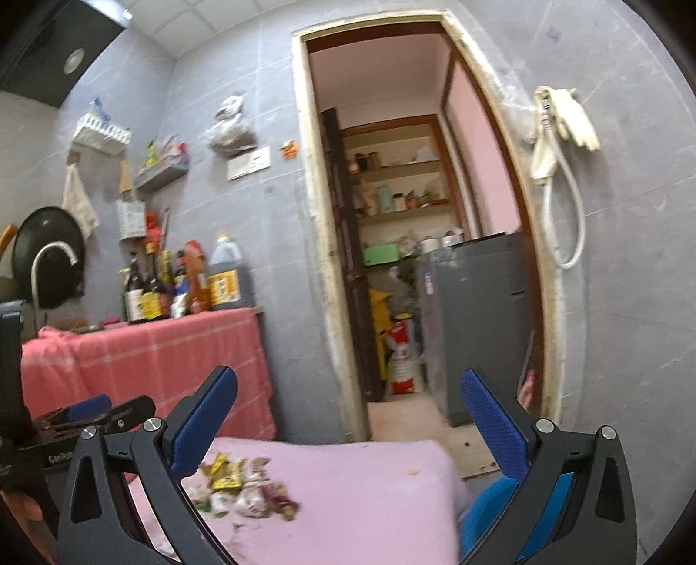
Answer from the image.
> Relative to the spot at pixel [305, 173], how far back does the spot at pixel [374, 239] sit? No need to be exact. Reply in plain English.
The difference in camera distance, the spot at pixel [374, 239] minus the spot at pixel [305, 173], is 1.3 m.
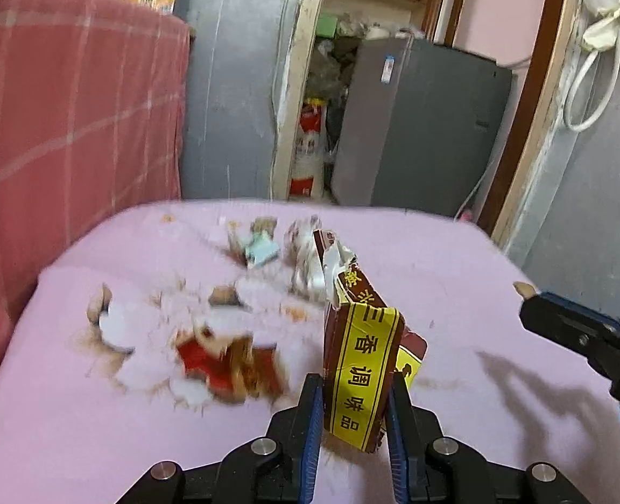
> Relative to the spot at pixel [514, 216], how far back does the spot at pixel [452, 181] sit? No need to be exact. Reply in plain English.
The difference in camera distance, the spot at pixel [452, 181] minus the spot at pixel [514, 216], is 0.3 m.
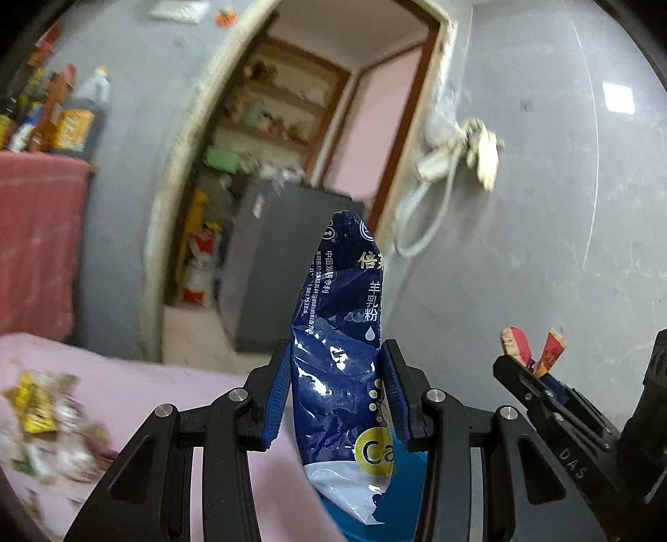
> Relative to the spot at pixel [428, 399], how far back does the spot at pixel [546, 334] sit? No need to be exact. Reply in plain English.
The difference in camera distance, the spot at pixel [546, 334] minus the spot at pixel [428, 399], is 0.4 m.
